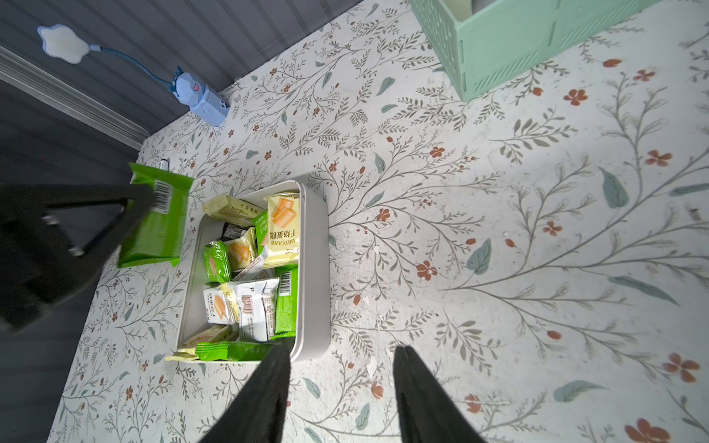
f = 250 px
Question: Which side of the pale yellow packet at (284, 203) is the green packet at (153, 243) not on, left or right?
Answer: right

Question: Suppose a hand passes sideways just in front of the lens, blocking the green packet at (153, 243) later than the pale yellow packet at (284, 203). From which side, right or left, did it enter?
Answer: right

